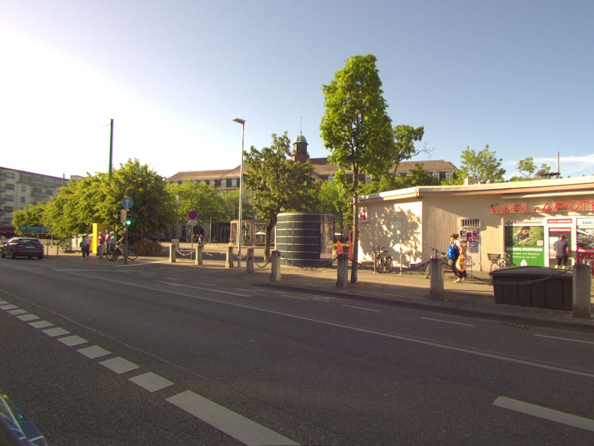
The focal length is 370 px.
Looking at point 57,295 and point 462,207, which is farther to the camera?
point 462,207

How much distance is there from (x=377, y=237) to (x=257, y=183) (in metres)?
8.67

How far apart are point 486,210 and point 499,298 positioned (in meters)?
8.76

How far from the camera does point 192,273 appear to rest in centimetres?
1715

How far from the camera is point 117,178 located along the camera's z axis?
2954cm

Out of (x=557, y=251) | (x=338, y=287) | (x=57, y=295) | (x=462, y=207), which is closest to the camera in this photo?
(x=57, y=295)

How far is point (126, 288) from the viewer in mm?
10922

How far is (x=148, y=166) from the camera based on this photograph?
98.6 feet

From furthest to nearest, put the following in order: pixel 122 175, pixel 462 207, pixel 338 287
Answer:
pixel 122 175
pixel 462 207
pixel 338 287

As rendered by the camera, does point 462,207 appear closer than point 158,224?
Yes

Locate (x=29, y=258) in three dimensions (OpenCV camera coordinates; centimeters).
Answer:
(-1685, 216, 2345)

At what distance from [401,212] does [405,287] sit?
27.9ft

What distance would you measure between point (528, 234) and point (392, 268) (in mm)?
6254

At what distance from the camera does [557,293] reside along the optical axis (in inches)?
311

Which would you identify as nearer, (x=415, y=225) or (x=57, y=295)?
(x=57, y=295)

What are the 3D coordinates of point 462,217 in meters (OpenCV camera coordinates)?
(8.00, -0.27, 17.90)

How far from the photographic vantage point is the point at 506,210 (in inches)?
667

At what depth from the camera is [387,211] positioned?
2081 centimetres

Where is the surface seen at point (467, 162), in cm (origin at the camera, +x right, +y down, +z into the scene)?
(1520, -522, 3285)

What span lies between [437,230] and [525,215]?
12.4 ft

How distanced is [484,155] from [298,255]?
23963 millimetres

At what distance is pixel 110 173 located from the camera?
30.7 meters

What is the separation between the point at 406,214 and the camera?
19570 mm
